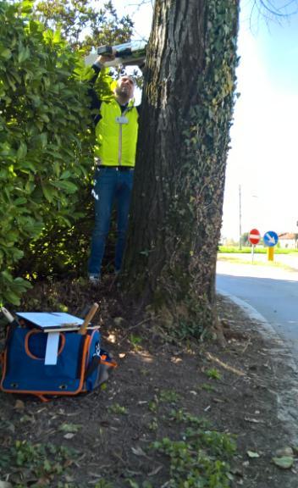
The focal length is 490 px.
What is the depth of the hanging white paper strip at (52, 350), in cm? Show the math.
Endpoints: (53, 332), (50, 365)
True size ≈ 20.9 cm
Size in pixels = √((53 − 50)² + (365 − 332)²) = 33 px
Depth = focal length × true size / size in pixels = 490 × 20.9 / 33 = 310.3 cm
